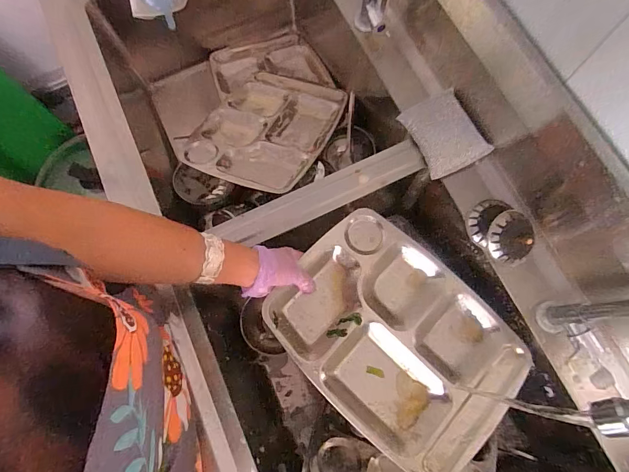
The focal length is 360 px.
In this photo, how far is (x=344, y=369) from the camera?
1.667 ft

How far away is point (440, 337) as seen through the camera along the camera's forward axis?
0.528 metres

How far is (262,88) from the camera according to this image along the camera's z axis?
79.4 centimetres

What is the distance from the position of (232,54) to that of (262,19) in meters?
0.110

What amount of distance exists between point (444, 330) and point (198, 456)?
1.210 ft

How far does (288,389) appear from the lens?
2.286ft

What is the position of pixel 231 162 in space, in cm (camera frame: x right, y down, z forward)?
(-15.6, -13.8, 67.7)

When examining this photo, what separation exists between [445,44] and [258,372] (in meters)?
0.693

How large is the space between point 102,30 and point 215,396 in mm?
711

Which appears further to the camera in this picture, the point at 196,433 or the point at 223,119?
the point at 223,119

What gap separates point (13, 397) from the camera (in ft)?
0.568

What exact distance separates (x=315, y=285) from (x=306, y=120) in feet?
1.283

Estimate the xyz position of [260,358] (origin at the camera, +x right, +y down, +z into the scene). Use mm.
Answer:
(-107, 245, 713)

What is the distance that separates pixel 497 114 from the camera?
1.657 ft

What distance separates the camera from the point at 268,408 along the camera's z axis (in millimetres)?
689

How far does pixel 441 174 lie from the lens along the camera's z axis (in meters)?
0.537

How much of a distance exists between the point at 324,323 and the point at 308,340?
3.3 cm

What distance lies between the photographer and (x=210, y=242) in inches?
17.02

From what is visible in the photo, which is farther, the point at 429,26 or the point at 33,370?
the point at 429,26

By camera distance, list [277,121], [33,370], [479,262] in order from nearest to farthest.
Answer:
[33,370] → [479,262] → [277,121]

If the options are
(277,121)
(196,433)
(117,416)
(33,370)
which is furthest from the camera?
(277,121)

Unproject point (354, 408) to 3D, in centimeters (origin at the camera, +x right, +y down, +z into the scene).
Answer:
(5.5, 23.7, 49.2)

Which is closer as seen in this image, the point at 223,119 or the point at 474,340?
the point at 474,340
